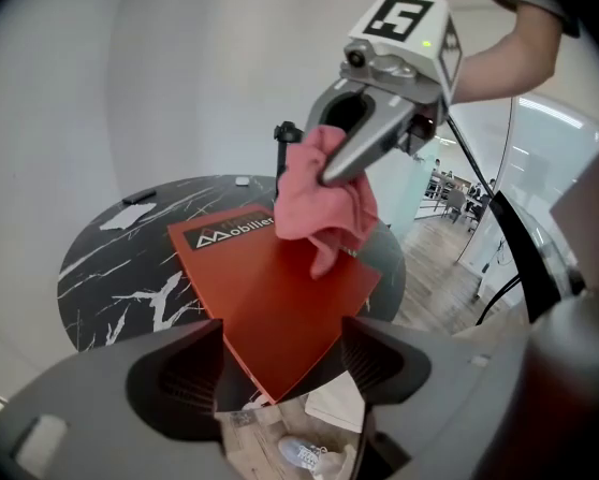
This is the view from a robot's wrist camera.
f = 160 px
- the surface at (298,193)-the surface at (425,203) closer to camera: the surface at (298,193)
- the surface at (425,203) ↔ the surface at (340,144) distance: 362 cm
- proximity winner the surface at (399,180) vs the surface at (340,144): the surface at (340,144)
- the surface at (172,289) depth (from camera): 15 cm
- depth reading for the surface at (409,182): 151 cm
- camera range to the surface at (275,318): 12 cm
